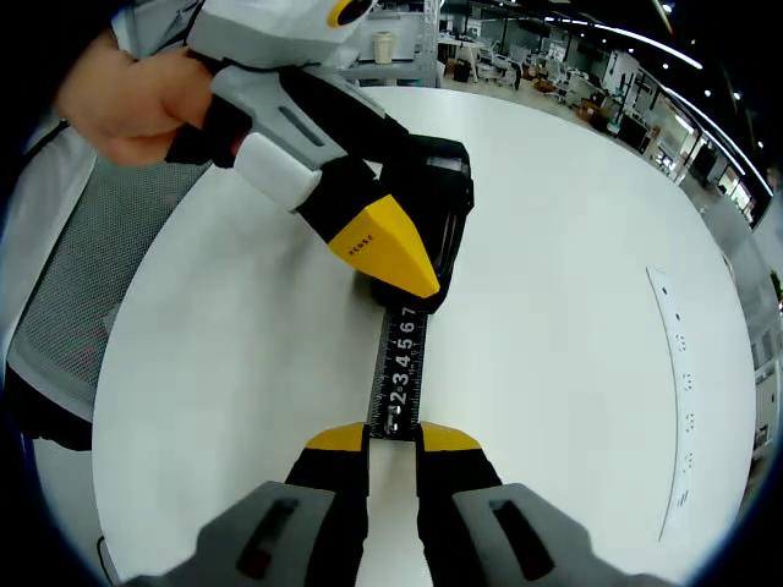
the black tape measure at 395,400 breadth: 2.2 centimetres
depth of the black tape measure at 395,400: 11.5 centimetres
